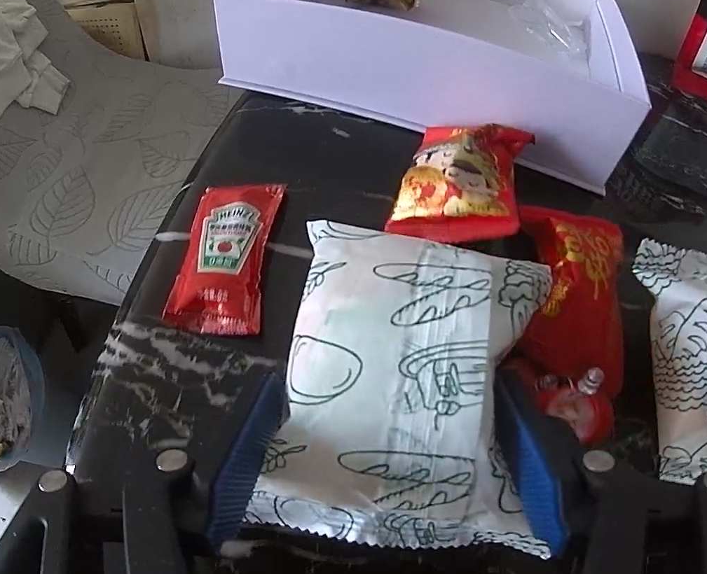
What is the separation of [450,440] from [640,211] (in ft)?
0.582

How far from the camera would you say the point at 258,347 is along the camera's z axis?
149mm

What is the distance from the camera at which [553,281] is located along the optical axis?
139 millimetres

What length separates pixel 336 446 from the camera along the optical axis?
95 millimetres

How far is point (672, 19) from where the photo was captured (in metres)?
0.247

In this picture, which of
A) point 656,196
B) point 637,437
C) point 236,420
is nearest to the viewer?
point 236,420

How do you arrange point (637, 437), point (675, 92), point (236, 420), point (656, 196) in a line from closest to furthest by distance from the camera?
point (236, 420), point (637, 437), point (656, 196), point (675, 92)

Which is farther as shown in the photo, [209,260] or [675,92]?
[675,92]

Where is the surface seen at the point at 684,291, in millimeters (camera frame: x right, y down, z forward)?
(105, 3, 108)

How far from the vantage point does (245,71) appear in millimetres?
213

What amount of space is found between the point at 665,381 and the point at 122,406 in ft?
0.618

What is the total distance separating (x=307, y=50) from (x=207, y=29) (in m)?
0.667

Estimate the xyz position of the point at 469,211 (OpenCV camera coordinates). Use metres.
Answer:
(0.042, -0.027, 0.151)

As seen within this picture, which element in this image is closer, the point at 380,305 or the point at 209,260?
the point at 380,305

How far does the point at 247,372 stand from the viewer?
14.4 centimetres

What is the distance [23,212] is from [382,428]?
2.105 feet

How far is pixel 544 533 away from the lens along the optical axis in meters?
0.070

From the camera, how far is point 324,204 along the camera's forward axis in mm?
182

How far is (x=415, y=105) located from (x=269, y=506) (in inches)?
7.12

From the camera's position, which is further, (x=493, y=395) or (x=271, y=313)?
(x=271, y=313)

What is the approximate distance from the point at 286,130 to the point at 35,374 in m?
0.700

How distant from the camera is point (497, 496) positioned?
0.092 m

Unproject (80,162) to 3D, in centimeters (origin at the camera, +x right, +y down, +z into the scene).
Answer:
(-43.3, -18.5, 55.8)
